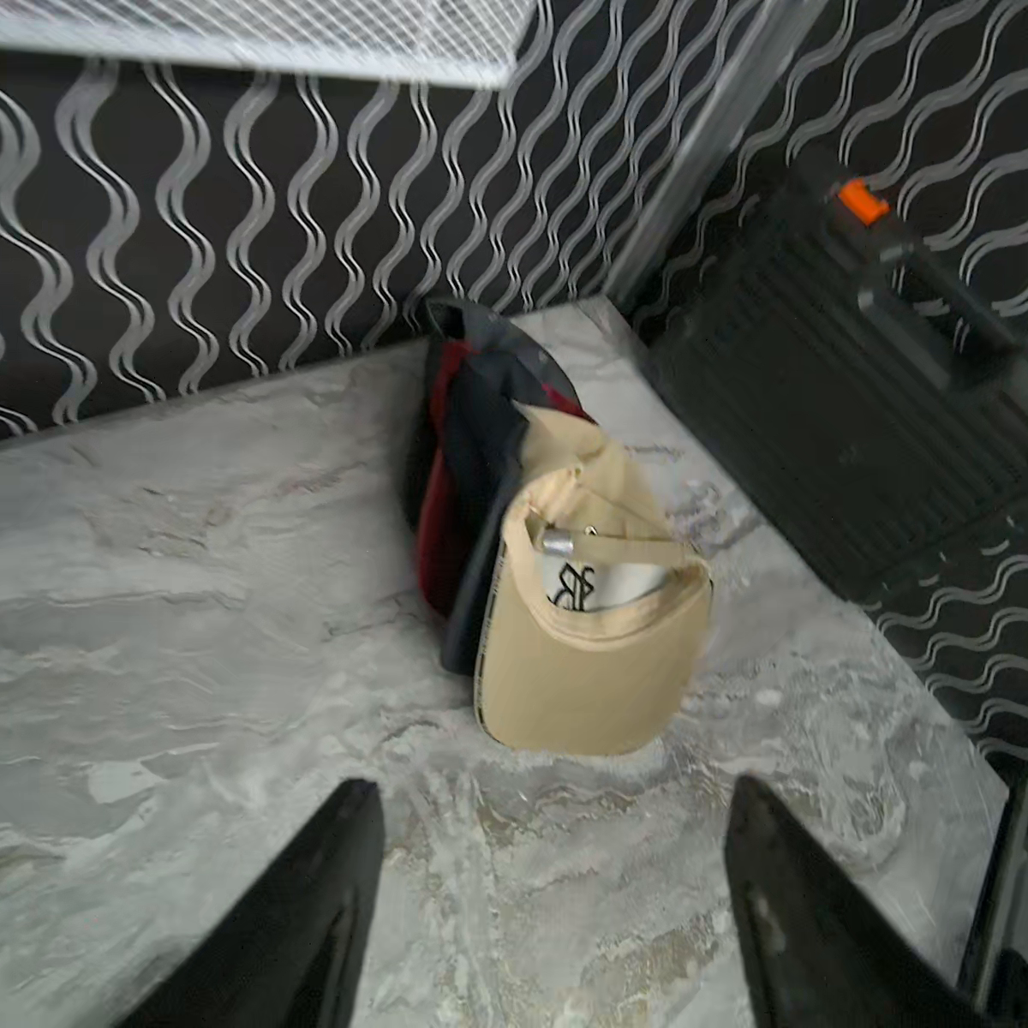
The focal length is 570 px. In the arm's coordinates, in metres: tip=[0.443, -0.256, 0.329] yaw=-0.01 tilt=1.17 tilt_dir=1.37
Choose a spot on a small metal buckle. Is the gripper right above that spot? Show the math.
Small metal buckle: pixel (558, 541)
Going straight down, the gripper lands at: (327, 915)
Offset right in the picture ≈ 0.103 m
Offset up in the picture ≈ 0.208 m
Picture right, in the arm's axes = (cos(yaw), sin(yaw)) = (cos(-0.01), sin(-0.01)) = (1.000, -0.010)
Picture up, in the arm's axes = (-sin(yaw), cos(yaw)) = (0.010, 1.000)
Move = offset right × picture right + offset up × picture up = 0.103 × (1.000, -0.010) + 0.208 × (0.010, 1.000) = (0.105, 0.207) m
Target = tip + move = (0.443, -0.256) + (0.105, 0.207) = (0.548, -0.049) m
Length of the move = √(0.105² + 0.207²) = 0.232 m
Lined up (within 0.02 m)? 0.232 ≥ 0.02, so no
